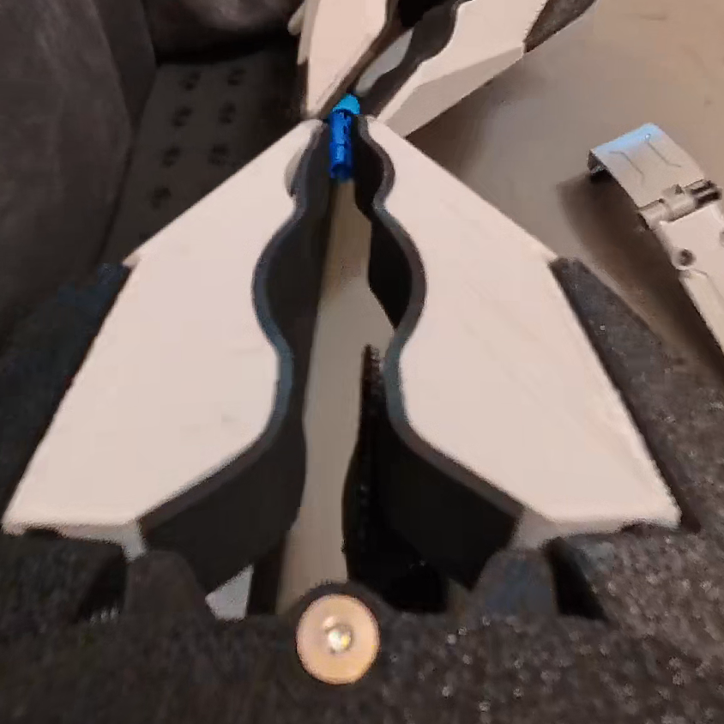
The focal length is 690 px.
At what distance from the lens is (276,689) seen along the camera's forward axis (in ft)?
0.18

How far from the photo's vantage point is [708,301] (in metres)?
0.22

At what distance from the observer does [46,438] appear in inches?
2.90

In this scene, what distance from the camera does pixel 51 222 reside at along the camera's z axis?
23.6cm

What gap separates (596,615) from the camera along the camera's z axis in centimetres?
6.4

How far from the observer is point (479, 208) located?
0.337 ft

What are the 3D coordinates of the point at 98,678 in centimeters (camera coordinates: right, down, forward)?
(-1.9, 2.1, 5.6)

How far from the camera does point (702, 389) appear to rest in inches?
3.14

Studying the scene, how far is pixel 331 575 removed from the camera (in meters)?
0.25

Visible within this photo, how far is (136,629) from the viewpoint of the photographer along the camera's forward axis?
5.8cm
